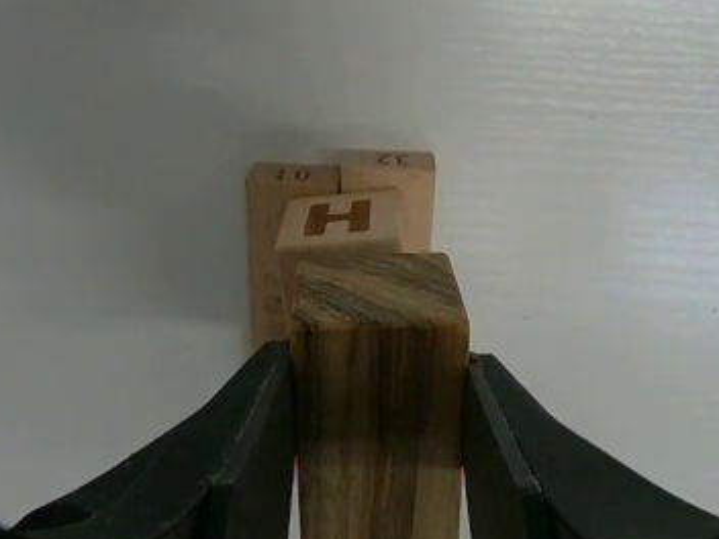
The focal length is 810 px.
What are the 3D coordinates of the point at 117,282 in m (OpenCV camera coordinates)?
(-0.072, 0.004, 0.243)

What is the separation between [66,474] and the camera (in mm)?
280

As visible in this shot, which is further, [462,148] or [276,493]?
[462,148]

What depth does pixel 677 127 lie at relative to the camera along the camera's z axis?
213mm

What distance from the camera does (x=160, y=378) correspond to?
0.850 ft

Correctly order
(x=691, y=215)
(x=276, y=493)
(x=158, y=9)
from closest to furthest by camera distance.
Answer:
(x=276, y=493) < (x=158, y=9) < (x=691, y=215)

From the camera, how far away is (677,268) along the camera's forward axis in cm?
23.3

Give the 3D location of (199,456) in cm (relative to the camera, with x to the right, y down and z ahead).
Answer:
(-1.8, 2.1, 9.3)

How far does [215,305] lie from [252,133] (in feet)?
0.184

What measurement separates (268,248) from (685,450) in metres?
0.156

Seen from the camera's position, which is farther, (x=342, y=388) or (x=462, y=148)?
(x=462, y=148)

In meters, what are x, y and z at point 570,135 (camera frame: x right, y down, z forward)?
(0.057, -0.036, 0.215)

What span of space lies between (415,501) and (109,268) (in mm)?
137

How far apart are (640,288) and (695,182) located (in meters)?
0.036

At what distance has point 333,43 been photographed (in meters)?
0.207

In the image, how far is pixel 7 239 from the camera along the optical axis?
0.779ft

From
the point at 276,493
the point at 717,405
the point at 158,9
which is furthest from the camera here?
the point at 717,405

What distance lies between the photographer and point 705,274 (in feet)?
0.766

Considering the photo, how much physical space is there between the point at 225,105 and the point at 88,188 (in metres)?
0.048

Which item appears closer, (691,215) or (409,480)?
(409,480)

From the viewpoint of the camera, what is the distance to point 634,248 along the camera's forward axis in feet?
0.756

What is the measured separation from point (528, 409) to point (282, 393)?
3.6cm

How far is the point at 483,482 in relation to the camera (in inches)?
3.26
